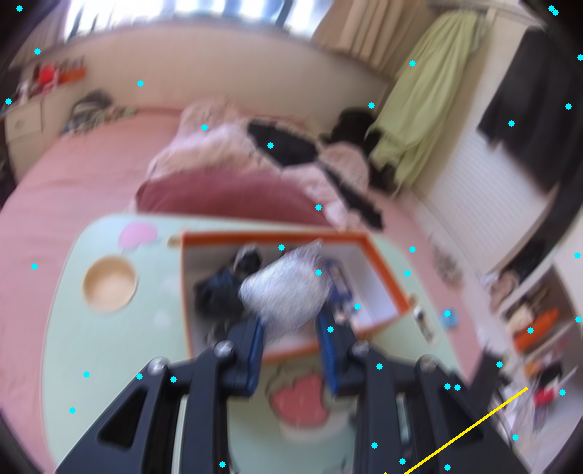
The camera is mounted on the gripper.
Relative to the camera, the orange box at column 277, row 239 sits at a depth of 25.3 cm.
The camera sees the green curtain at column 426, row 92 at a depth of 66.4 cm.
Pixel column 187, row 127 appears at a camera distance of 70.1 cm.
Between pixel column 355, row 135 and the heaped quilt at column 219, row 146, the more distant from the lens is pixel column 355, row 135.
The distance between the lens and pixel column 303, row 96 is 106.4 cm.
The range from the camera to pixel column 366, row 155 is 100.4 cm.
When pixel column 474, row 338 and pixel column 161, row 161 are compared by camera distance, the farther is pixel column 474, row 338.
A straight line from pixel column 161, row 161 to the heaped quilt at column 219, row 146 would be 13.6 cm long.
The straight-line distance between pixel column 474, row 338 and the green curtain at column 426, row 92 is 101.3 cm.
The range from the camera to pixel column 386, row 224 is 83.8 cm.
